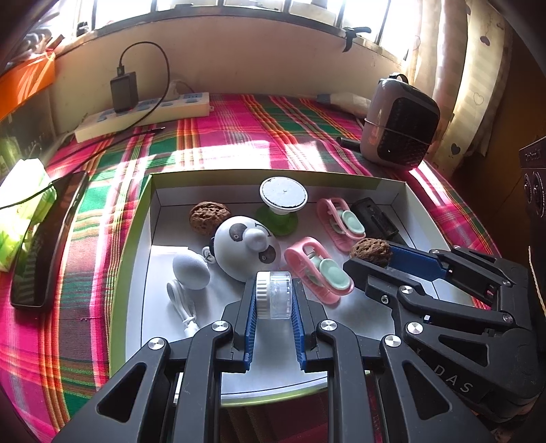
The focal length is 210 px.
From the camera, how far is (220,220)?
13.6cm

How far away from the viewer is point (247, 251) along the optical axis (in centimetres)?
12.6

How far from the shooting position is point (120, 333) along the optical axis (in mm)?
74

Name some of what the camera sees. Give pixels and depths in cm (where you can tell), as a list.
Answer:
- black phone (48, 239)
- white lid (263, 295): 10.1 cm
- green-based stand (283, 204): 13.7 cm
- panda toy (246, 247): 12.6 cm

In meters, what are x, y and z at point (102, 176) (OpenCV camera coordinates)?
(-0.194, -0.063, 0.176)

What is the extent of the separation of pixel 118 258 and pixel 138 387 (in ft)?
0.37

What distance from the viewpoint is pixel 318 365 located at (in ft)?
0.21

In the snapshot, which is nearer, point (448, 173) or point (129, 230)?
point (129, 230)

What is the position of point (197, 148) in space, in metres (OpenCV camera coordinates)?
(-0.089, -0.099, 0.224)

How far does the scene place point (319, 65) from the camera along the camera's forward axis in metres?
0.38

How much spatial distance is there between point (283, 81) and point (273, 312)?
49.0 cm

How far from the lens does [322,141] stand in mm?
276

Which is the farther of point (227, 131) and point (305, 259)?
point (227, 131)

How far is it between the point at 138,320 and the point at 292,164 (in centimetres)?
21.0

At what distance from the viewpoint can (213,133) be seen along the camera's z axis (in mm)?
251

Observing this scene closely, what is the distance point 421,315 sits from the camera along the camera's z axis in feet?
0.24

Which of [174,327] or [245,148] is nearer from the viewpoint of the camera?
[174,327]

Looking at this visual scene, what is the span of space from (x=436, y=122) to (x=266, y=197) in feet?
0.93
